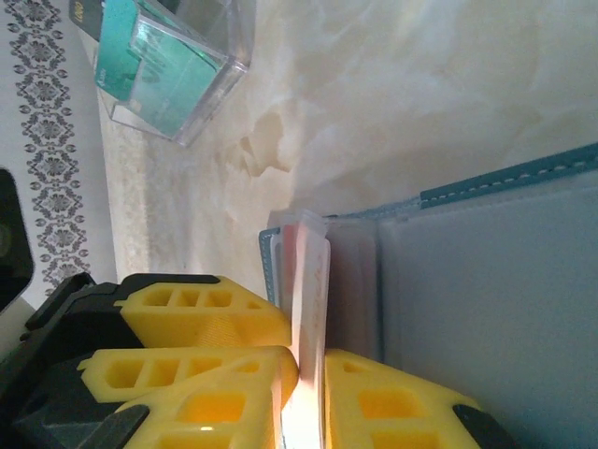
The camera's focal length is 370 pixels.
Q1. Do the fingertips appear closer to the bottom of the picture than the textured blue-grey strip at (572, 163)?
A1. yes

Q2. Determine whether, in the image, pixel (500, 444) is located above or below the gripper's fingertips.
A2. below

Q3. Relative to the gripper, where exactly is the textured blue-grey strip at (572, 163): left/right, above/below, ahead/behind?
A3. 2 in right, then 2 in up, then 0 in forward

